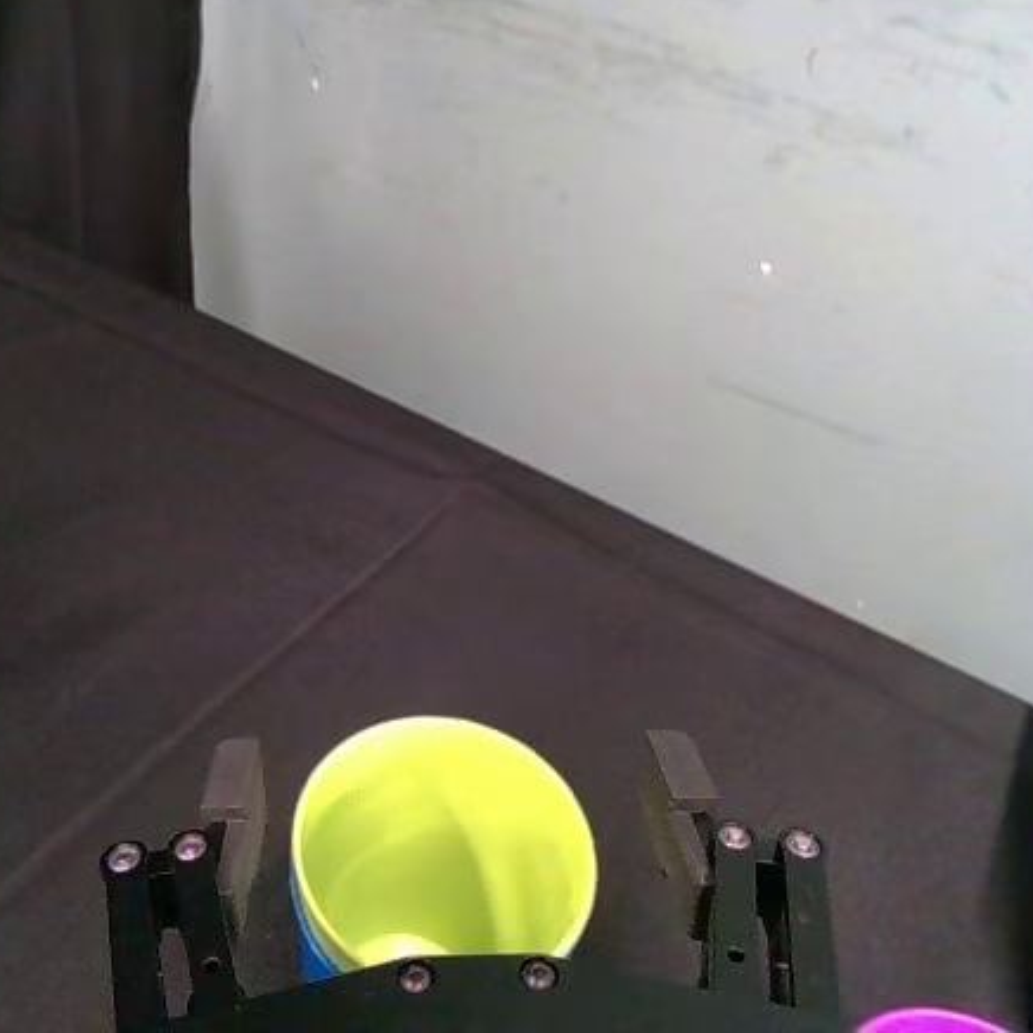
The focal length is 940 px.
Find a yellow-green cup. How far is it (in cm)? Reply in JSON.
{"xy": [444, 842], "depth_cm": 22.9}
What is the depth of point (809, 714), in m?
0.358
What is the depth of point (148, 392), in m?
0.495
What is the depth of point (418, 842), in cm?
22.9
